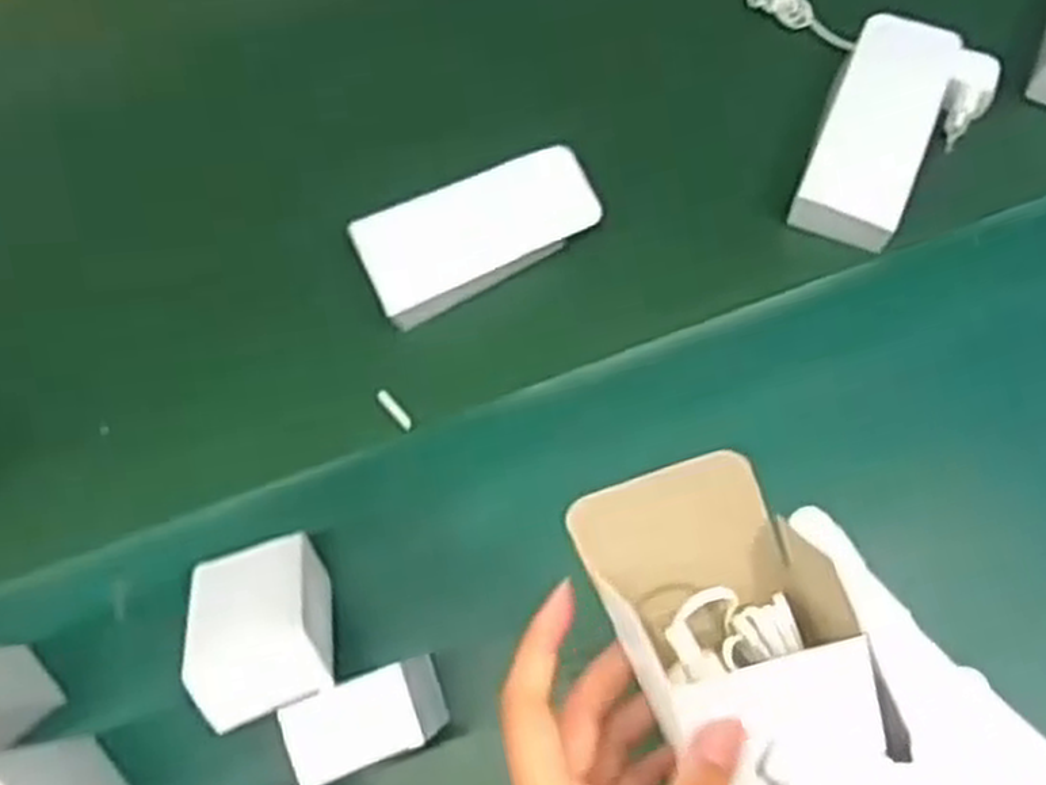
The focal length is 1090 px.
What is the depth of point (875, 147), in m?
0.676
